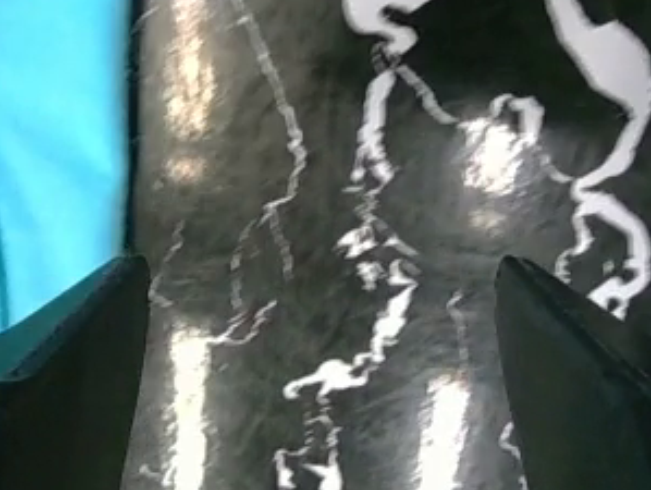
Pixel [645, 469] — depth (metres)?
0.084 m, roughly.
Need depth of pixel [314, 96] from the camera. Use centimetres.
The depth is 18.4 cm.
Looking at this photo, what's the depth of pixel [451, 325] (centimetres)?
Looks like 20.7 cm.
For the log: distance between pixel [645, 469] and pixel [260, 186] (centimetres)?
12.8 cm
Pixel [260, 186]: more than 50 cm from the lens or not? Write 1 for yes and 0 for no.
0
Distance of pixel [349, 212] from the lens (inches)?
Estimated at 7.8 in.
